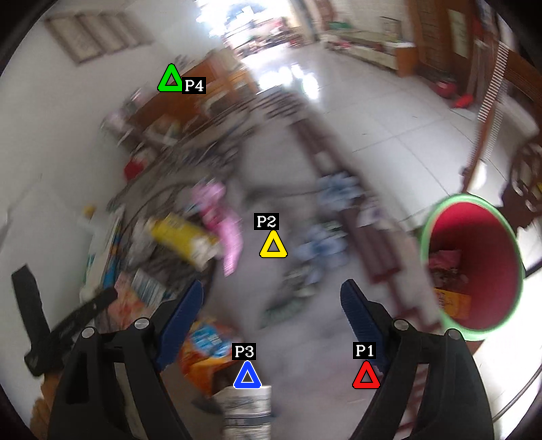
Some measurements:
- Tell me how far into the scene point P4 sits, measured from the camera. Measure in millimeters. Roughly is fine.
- Somewhere near 1981 millimeters.
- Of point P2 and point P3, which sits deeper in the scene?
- Probably point P2.
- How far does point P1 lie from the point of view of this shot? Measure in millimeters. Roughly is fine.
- I'd estimate 160 millimeters.
